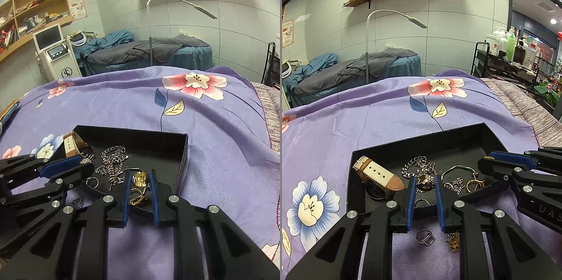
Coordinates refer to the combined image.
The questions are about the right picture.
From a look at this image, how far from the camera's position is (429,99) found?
0.957 ft

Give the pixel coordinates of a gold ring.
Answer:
[473, 185]

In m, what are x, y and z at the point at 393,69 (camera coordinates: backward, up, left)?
(-0.713, 0.436, 0.179)

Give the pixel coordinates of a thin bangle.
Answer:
(458, 169)

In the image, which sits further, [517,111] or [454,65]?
[454,65]

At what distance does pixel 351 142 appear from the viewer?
9.26 inches

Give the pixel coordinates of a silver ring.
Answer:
[425,236]

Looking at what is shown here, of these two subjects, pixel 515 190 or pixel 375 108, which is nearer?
pixel 515 190

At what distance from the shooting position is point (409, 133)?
241 millimetres

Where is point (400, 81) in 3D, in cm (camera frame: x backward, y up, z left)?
(-39.3, 18.9, 7.1)

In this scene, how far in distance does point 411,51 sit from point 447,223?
120.2 cm

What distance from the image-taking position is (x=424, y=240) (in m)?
0.115

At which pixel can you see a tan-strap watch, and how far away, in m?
[378,174], 0.122 m

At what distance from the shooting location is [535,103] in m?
0.292

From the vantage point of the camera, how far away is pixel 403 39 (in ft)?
3.459

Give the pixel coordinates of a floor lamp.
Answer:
(367,54)

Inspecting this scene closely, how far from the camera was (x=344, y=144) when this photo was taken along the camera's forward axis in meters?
0.233

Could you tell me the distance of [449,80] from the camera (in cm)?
35.0

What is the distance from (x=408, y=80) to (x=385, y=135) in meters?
0.237

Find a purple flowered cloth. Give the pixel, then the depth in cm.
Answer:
(362, 121), 28.2 cm

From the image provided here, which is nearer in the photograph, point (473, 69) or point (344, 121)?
point (344, 121)

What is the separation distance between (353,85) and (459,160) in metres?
0.830
